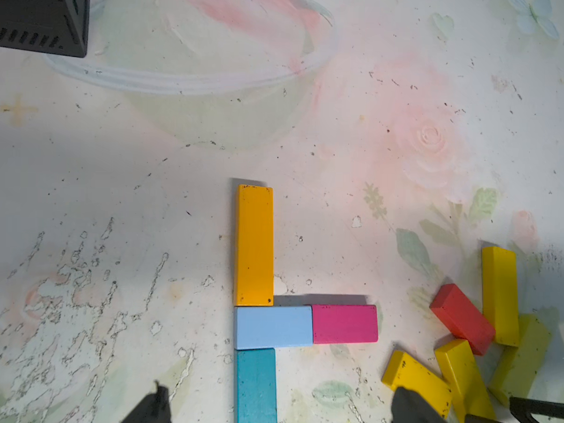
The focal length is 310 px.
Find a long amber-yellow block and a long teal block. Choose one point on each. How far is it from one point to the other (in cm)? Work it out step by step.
Long amber-yellow block: pixel (252, 244), depth ≈ 24.5 cm
Long teal block: pixel (257, 408), depth ≈ 22.4 cm
Offset across the image ≈ 10.7 cm
Depth offset = 24.5 - 22.4 = 2.1 cm
Total distance = √(offset across the image² + depth offset²) = √(10.7² + 2.1²) = 10.9 cm
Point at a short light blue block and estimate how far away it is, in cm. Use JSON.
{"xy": [273, 327], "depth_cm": 23.7}
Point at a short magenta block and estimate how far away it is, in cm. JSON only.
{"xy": [344, 324], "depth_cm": 25.5}
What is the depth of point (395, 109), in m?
0.339
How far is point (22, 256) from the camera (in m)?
0.212
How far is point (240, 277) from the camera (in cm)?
23.7
